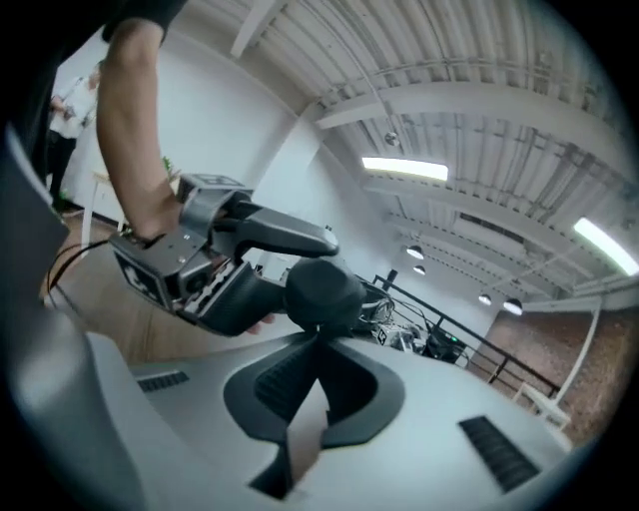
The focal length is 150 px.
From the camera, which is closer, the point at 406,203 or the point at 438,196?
the point at 438,196

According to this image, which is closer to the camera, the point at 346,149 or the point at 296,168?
the point at 296,168

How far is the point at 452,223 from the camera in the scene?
9.494ft

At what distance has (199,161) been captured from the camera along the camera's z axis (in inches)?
56.97

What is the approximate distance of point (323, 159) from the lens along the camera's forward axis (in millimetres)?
2535

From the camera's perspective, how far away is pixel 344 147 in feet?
8.61

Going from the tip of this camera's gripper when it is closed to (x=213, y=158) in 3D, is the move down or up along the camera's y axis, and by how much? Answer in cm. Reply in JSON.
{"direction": "up", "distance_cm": 130.4}

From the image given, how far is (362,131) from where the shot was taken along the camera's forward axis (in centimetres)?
201.1

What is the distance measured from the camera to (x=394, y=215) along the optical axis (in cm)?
457.3

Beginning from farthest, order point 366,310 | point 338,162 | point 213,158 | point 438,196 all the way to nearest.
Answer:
point 338,162, point 438,196, point 213,158, point 366,310

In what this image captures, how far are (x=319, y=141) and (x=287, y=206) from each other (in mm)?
1165

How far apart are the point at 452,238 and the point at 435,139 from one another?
301.3cm

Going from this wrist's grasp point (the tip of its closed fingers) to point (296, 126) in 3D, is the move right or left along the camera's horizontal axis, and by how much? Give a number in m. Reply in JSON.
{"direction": "left", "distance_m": 0.314}

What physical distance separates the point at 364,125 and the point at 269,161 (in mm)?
1621

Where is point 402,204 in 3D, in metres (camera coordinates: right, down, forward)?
(2.271, -1.333, 3.638)

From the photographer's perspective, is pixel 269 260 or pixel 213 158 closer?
pixel 213 158

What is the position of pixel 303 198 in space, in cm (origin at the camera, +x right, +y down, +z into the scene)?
(-28.3, -99.3, 259.0)

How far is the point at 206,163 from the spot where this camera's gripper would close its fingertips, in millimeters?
2374

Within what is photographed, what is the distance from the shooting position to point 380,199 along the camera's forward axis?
4.09m

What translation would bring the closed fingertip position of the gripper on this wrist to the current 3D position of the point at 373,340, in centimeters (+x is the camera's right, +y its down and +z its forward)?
(22.1, 28.8, 40.9)

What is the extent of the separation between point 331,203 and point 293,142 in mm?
1485

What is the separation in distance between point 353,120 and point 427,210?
2.87 metres

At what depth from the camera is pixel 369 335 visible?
545 millimetres

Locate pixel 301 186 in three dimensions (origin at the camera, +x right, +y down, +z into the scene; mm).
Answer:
(-309, -1172, 2472)

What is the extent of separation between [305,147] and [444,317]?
11.379ft

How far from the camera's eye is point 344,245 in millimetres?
3812

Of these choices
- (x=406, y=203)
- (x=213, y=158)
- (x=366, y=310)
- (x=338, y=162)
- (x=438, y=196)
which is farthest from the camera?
(x=406, y=203)
